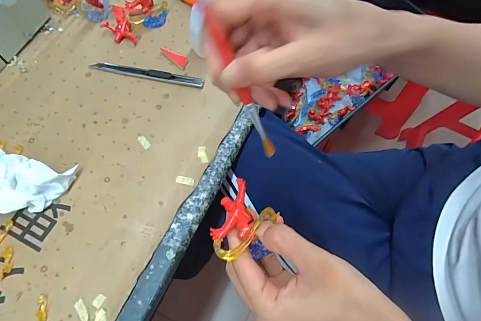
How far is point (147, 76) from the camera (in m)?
0.365
